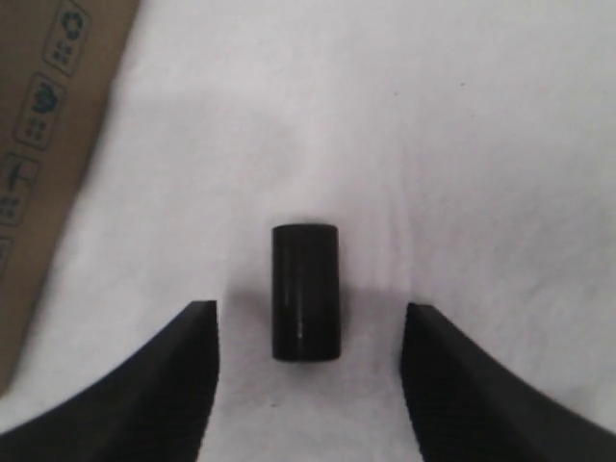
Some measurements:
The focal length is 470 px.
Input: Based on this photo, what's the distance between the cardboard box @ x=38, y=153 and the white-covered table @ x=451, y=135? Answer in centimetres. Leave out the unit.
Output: 10.8
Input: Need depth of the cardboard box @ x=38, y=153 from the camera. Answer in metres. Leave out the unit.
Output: 0.126
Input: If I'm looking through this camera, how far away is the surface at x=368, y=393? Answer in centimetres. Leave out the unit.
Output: 12.1
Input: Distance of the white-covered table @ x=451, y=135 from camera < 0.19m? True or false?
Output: True.
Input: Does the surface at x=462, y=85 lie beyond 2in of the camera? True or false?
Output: True.
